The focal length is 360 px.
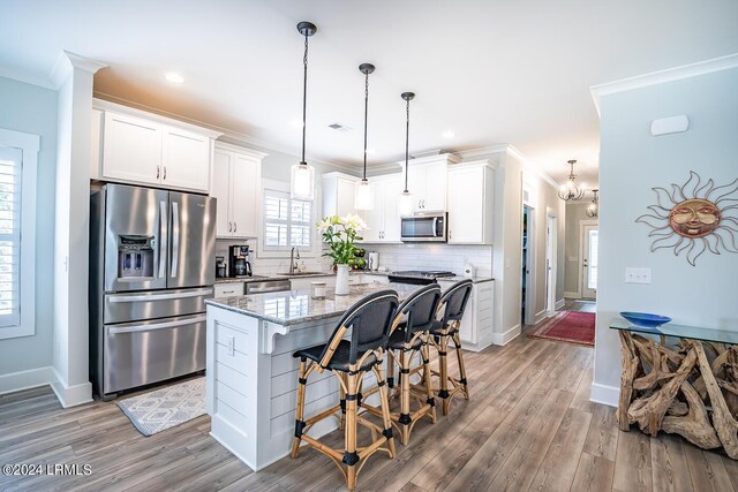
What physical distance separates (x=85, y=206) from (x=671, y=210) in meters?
4.79

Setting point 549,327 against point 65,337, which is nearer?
point 65,337

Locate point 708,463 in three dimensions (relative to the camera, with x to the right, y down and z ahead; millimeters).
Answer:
(2155, 1383, 2268)

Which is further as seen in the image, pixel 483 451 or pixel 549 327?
pixel 549 327

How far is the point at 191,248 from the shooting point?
3.47m

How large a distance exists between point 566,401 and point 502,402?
0.60m

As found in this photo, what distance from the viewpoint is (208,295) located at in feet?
11.8

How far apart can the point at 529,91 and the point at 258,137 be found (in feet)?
10.9

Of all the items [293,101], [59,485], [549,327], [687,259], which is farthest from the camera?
[549,327]

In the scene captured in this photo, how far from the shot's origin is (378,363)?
2137 millimetres

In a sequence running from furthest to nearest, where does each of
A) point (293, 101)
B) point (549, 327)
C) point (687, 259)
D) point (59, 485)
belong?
point (549, 327)
point (293, 101)
point (687, 259)
point (59, 485)

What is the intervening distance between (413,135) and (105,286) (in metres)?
3.62

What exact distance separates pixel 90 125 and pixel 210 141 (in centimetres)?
108

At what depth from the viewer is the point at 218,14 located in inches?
87.5

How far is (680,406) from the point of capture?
8.51 ft

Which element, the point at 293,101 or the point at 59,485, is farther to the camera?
the point at 293,101

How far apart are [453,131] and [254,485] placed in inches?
156

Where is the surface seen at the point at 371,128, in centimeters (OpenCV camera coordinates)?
(3, -141, 429)

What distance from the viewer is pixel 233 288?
3.91 m

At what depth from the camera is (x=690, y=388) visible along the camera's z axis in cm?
249

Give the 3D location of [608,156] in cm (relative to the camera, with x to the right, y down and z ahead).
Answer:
(209, -79, 312)

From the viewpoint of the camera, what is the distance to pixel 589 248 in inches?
366

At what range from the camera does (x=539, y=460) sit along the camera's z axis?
2.28 m
